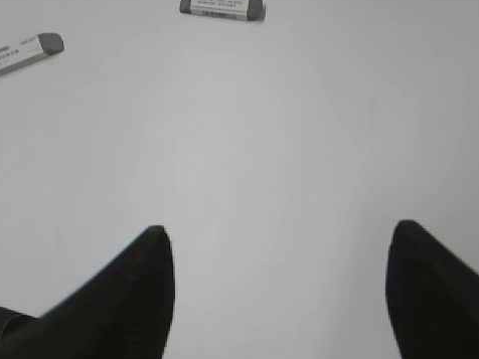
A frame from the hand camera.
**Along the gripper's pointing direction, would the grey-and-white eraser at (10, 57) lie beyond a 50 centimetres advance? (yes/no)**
no

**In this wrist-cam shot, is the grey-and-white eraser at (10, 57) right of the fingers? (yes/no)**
no

